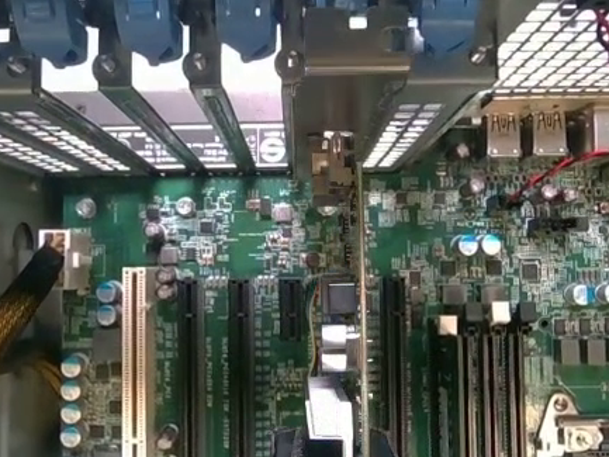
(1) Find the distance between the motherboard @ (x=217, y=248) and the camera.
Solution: Maybe 230 mm.
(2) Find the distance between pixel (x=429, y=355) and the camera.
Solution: Maybe 226 mm.
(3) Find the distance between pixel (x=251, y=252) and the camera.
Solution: Maybe 230 mm.
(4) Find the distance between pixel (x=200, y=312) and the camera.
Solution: Maybe 223 mm.
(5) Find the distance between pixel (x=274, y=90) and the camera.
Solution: Maybe 131 mm.
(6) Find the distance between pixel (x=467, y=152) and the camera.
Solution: Maybe 223 mm.
